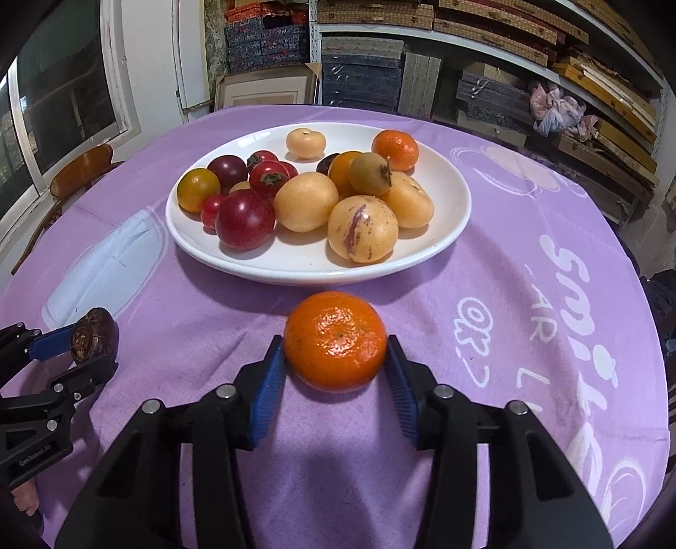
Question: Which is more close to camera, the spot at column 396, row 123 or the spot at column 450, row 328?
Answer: spot at column 450, row 328

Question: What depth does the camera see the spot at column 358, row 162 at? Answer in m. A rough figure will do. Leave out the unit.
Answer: 0.15

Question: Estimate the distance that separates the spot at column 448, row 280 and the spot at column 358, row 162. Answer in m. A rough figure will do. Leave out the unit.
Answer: 0.10

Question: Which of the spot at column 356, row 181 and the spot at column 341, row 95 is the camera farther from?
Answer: spot at column 341, row 95

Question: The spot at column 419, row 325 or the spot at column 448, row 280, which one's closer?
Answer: spot at column 419, row 325

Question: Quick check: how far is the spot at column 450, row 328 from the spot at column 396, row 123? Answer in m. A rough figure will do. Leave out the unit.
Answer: 0.42

